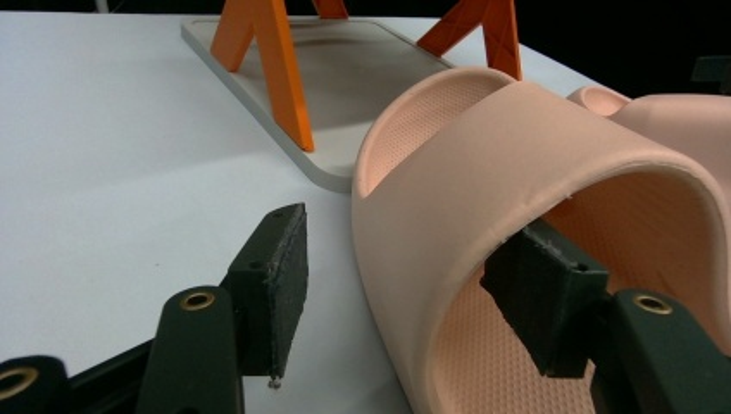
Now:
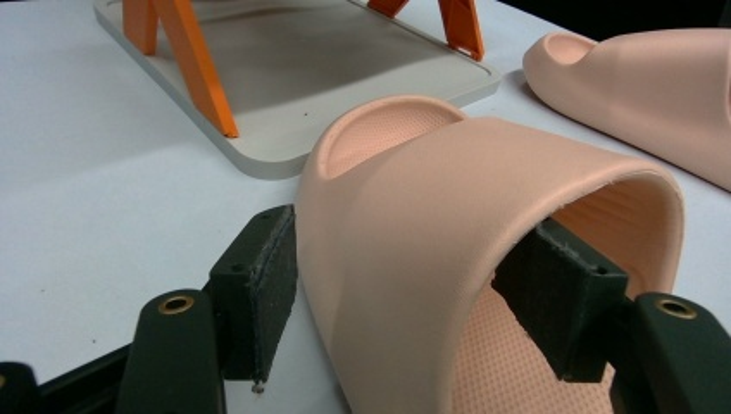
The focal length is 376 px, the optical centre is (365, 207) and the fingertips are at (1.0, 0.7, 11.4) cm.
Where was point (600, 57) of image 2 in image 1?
[633, 113]
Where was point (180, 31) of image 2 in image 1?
[274, 50]
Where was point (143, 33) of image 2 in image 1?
[233, 51]
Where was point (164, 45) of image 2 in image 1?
[249, 64]
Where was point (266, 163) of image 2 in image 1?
[337, 176]
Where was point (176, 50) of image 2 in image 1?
[266, 68]
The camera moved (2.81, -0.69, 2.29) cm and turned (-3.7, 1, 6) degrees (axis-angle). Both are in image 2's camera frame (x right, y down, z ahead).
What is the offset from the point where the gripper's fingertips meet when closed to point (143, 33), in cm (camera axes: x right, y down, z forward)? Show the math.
Match in image 1: (233, 51)
Lens distortion: small
Without the rotation = (233, 51) rotated by (3.7, -1, -6) degrees = (204, 36)
Disparity in x = 204 - 143 = 61 px
Pixels from centre = 204 - 365 = -161 px
Depth = (focal length × move right - pixels from centre × move ahead) / disparity = (376 × 2.81 - (-161) × 2.29) / 61 = (1056.56 - (-368.69)) / 61 = 1425.25 / 61 = 23.4 cm
Right of the camera ≈ -14.0 cm
Down from the camera ≈ -11.0 cm
Offset = (right, down, depth) - fingertips = (-14.0, -11.0, 23.4) - (1.0, 0.7, 11.4) = (-15.0, -11.7, 12.0) cm
Between the fingers? no
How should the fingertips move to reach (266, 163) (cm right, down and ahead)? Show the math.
Match in image 1: (337, 176)
Lens distortion: small
Without the rotation = (337, 176) rotated by (3.7, -1, -6) degrees = (326, 155)
Disparity in x = 326 - 266 = 60 px
Pixels from centre = 326 - 365 = -39 px
Depth = (focal length × move right - pixels from centre × move ahead) / disparity = (376 × 2.81 - (-39) × 2.29) / 60 = (1056.56 - (-89.31)) / 60 = 1145.87 / 60 = 19.1 cm
Right of the camera = (x - centre x) × depth / focal length = (266 - 365) × 19.1 / 376 = -5.0 cm
Down from the camera = (y - centre y) × depth / focal length = (163 - 207) × 19.1 / 376 = -2.2 cm
Offset = (right, down, depth) - fingertips = (-5.0, -2.2, 19.1) - (1.0, 0.7, 11.4) = (-6.0, -2.9, 7.7) cm
Between the fingers? no
